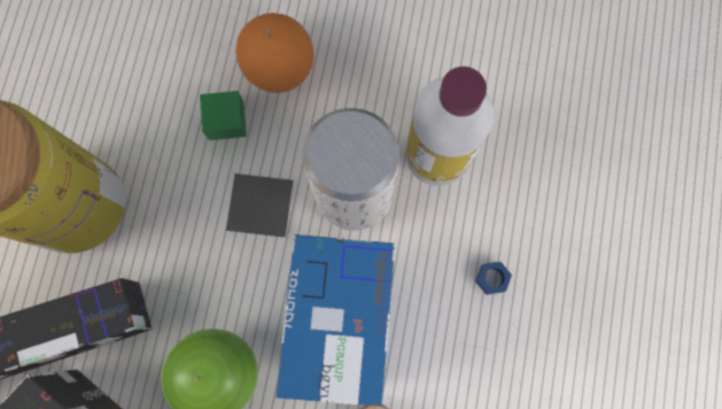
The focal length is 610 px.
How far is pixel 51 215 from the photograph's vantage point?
16.82 inches

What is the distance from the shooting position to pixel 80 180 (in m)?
0.45

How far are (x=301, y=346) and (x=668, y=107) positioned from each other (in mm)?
416

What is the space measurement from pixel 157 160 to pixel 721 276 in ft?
1.64

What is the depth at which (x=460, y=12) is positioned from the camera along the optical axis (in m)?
0.57

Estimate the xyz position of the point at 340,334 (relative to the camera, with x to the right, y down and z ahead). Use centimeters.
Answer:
(-1.1, 7.2, 33.3)

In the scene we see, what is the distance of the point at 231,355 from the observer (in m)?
0.45

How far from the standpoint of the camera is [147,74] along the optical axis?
557 millimetres

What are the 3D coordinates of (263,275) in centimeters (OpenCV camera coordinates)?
(-8.2, 6.0, 51.7)

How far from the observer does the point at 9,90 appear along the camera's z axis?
554 millimetres

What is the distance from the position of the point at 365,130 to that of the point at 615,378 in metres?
0.30

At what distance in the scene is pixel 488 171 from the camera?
53.5 cm

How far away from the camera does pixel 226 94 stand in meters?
0.53

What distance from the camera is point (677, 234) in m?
0.52

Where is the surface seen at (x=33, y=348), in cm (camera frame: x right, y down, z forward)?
(-24.4, 10.8, 46.7)
